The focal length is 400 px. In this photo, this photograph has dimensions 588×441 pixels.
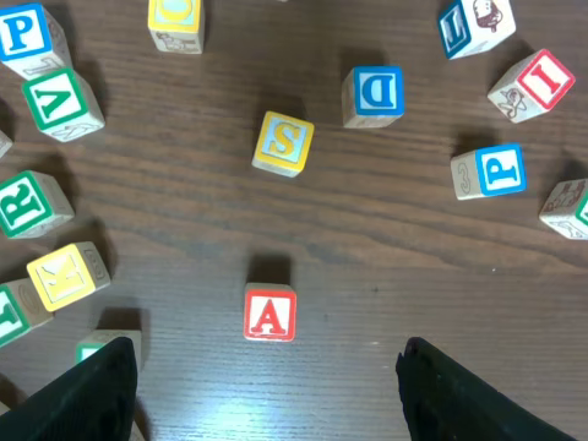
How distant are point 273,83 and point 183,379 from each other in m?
0.202

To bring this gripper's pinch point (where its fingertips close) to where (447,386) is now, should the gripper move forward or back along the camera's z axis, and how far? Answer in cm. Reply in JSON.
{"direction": "back", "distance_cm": 2.3}

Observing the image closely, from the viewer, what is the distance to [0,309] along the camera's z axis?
8.24 inches

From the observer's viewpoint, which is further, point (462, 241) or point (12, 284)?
point (462, 241)

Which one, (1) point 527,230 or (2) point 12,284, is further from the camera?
(1) point 527,230

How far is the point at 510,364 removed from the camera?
0.284m

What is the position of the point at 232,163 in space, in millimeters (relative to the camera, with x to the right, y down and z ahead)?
(-41, -37, 259)

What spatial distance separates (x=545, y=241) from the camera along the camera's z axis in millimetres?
289

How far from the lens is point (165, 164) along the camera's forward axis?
0.253 metres

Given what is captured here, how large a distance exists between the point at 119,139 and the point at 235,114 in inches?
3.03

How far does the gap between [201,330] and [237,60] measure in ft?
0.586

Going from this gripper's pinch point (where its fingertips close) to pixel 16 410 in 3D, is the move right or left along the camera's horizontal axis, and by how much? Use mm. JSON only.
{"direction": "left", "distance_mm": 37}

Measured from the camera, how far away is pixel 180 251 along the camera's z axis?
9.97 inches

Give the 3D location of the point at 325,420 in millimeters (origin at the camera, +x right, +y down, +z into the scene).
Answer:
(20, 133, 265)

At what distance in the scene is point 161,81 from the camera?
254 millimetres

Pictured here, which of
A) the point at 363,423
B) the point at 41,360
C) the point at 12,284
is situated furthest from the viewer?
the point at 363,423

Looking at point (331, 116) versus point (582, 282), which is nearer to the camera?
point (331, 116)

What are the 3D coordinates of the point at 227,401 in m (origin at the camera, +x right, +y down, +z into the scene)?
(-0.044, 0.118, 0.256)

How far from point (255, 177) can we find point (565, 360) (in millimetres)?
251

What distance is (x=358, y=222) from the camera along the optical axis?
0.887 ft

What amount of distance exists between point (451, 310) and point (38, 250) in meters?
0.275

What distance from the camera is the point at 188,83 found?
10.09 inches

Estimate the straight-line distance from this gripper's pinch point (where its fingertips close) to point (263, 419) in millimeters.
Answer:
191

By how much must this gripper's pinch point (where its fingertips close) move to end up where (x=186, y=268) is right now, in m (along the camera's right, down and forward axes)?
(-0.062, -0.002, 0.159)

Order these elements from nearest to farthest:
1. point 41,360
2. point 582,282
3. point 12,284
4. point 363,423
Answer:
point 12,284 < point 41,360 < point 363,423 < point 582,282

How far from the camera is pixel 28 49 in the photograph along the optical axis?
0.214m

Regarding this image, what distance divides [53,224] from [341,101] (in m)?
0.200
